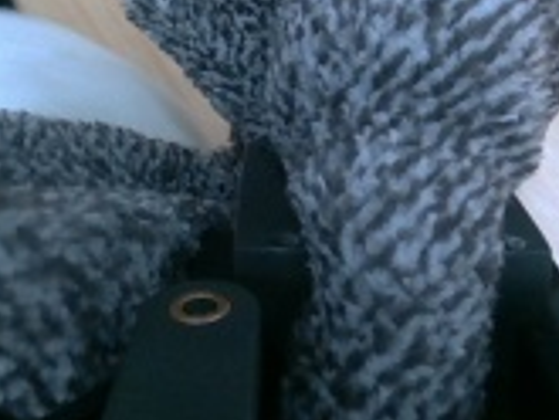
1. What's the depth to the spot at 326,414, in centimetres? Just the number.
7.0
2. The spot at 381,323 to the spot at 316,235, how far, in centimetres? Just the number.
1.1
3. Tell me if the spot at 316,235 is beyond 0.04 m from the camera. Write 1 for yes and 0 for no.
1
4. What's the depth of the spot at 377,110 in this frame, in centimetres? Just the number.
7.2
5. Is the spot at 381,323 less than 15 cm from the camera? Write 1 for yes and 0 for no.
1
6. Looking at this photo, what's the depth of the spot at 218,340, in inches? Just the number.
2.7
